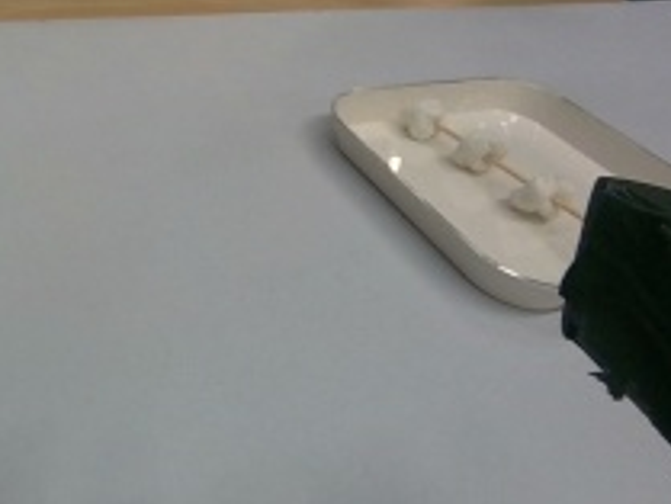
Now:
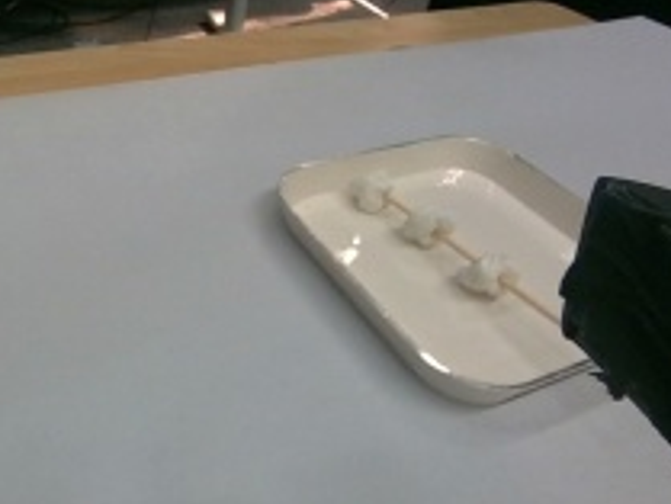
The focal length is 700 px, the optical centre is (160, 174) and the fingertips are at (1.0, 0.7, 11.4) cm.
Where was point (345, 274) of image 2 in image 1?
[403, 182]
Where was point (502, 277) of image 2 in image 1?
[555, 197]
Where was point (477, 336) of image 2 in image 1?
[531, 252]
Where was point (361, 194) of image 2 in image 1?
[411, 122]
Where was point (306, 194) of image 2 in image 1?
[357, 120]
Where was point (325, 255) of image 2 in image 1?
[382, 166]
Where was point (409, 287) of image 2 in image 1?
[462, 205]
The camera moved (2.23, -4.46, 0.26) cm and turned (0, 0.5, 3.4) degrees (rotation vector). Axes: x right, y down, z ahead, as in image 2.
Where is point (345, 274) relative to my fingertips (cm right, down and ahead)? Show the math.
Same point in image 1: (403, 182)
Lens distortion: small
With the camera's turn undone = (403, 182) rotated by (0, -0.5, -3.4) degrees = (396, 168)
Disparity in y = 168 - 274 = -106 px
Pixels from centre = 168 - 174 = -6 px
Depth = (focal length * move down - pixels from centre * move ahead) / disparity = (700 * (-4.46) - (-6) * 0.26) / (-106) = (-3122 - (-1.56)) / (-106) = -3120.44 / (-106) = 29.4 cm
Right of the camera = (x - centre x) * depth / focal length = (345 - 160) * 29.4 / 700 = 7.8 cm
Down from the camera = (y - centre y) * depth / focal length = (274 - 174) * 29.4 / 700 = 4.2 cm
From the fingertips = (right, down, depth) - fingertips = (7.8, 4.2, 29.4) - (1.0, 0.7, 11.4) = (6.8, 3.5, 18.0) cm
Is that point where the fingertips would close? no
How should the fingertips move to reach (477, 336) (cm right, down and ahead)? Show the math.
Same point in image 1: (531, 252)
Lens distortion: small
With the camera's turn undone = (531, 252) rotated by (0, -0.5, -3.4) degrees = (527, 230)
Disparity in y = 230 - 336 = -106 px
Pixels from centre = 230 - 174 = 56 px
Depth = (focal length * move down - pixels from centre * move ahead) / disparity = (700 * (-4.46) - 56 * 0.26) / (-106) = (-3122 - 14.56) / (-106) = -3136.56 / (-106) = 29.6 cm
Right of the camera = (x - centre x) * depth / focal length = (477 - 160) * 29.6 / 700 = 13.4 cm
Down from the camera = (y - centre y) * depth / focal length = (336 - 174) * 29.6 / 700 = 6.9 cm
From the fingertips = (right, down, depth) - fingertips = (13.4, 6.9, 29.6) - (1.0, 0.7, 11.4) = (12.4, 6.2, 18.2) cm
Is that point where the fingertips would close? no
